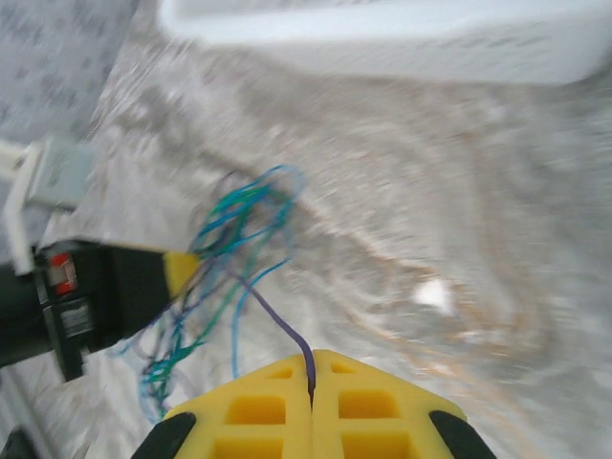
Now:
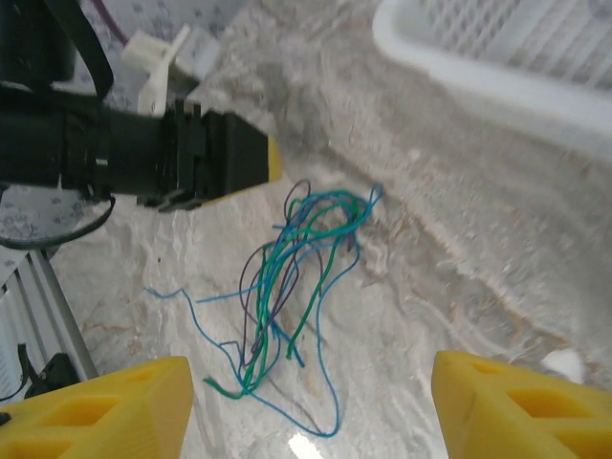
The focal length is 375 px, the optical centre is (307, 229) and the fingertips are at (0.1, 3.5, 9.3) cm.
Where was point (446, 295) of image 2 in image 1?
[321, 259]
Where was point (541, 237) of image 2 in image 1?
[392, 173]
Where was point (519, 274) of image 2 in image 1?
[379, 217]
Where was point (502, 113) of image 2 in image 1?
[336, 62]
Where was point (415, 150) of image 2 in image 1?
[276, 126]
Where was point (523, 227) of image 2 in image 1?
[375, 168]
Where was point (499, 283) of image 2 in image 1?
[364, 231]
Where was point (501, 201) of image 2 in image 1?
[353, 150]
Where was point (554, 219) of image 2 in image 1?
[399, 152]
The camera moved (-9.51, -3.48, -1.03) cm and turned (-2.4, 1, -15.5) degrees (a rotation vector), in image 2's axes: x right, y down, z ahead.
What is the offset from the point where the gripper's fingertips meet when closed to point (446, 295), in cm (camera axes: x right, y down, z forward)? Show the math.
In image 1: (321, 259)
Lens distortion: small
With the camera's turn undone = (321, 259) rotated by (2.4, -1, 15.5) degrees = (308, 245)
Parallax in x = 308 − 446 = -138 px
Pixels from centre = 308 − 307 = 1 px
Depth = (focal length × move right − pixels from centre × move ahead) / parallax = (375 × (-9.51) − 1 × (-1.03)) / (-138) = (-3566.25 − (-1.03)) / (-138) = -3565.22 / (-138) = 25.8 cm
Right of the camera = (x − centre x) × depth / focal length = (446 − 307) × 25.8 / 375 = 9.6 cm
Down from the camera = (y − centre y) × depth / focal length = (295 − 229) × 25.8 / 375 = 4.5 cm
From the fingertips = (right, down, depth) − fingertips = (9.6, 4.5, 25.8) − (0.1, 3.5, 9.3) = (9.5, 1.0, 16.5) cm
Between the fingers? no
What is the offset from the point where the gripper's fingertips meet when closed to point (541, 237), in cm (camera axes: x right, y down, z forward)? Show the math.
In image 1: (392, 173)
Lens distortion: small
With the camera's turn undone = (392, 173) rotated by (2.4, -1, 15.5) degrees = (400, 181)
Parallax in x = 400 − 541 = -141 px
Pixels from centre = 400 − 307 = 93 px
Depth = (focal length × move right − pixels from centre × move ahead) / parallax = (375 × (-9.51) − 93 × (-1.03)) / (-141) = (-3566.25 − (-95.79)) / (-141) = -3470.46 / (-141) = 24.6 cm
Right of the camera ≈ 15.6 cm
Down from the camera ≈ 0.5 cm
From the fingertips = (right, down, depth) − fingertips = (15.6, 0.5, 24.6) − (0.1, 3.5, 9.3) = (15.5, -3.0, 15.3) cm
Between the fingers? no
